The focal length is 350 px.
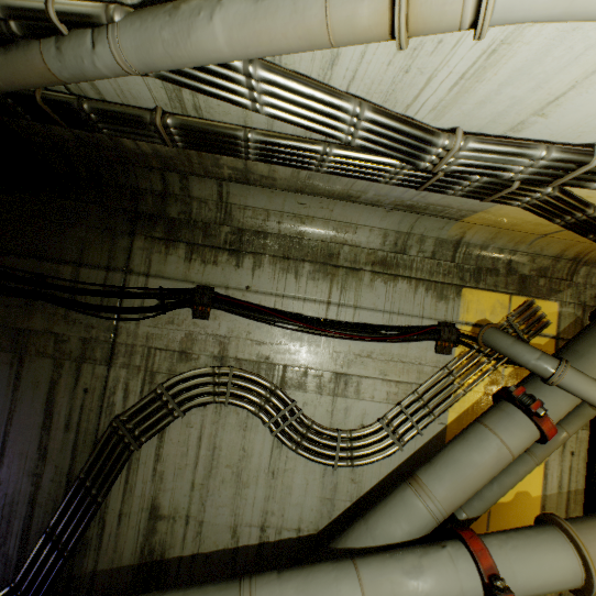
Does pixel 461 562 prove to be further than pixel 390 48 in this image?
Yes

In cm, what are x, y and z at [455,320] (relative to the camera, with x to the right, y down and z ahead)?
(198, 27, 457)

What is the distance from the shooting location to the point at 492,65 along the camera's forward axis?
1736 mm

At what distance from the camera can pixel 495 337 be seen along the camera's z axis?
4180 millimetres

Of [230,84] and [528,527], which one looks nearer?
[230,84]

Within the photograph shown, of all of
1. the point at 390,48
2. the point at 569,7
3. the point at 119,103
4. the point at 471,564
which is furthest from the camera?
the point at 471,564

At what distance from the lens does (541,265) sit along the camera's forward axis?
15.4 feet

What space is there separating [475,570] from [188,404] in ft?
10.3

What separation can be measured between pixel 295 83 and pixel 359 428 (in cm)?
379

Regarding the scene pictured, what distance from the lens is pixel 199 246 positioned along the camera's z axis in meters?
4.18

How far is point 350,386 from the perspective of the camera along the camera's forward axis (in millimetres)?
4373

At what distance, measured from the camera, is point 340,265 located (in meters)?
4.40

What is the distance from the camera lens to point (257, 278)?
4.26m

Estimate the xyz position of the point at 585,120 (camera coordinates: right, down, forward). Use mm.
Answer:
(1650, -1028, 2079)

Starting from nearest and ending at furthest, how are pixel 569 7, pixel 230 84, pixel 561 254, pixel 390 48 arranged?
1. pixel 569 7
2. pixel 390 48
3. pixel 230 84
4. pixel 561 254

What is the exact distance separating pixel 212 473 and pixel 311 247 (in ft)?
9.57

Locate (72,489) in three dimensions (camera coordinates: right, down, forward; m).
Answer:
(-2.52, 2.12, 3.86)

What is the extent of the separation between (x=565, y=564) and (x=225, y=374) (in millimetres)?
3616

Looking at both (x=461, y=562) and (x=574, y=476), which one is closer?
(x=461, y=562)

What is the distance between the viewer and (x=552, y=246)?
178 inches

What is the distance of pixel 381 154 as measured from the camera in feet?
8.11

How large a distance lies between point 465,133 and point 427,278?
94.1 inches

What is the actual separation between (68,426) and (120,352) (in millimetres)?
994
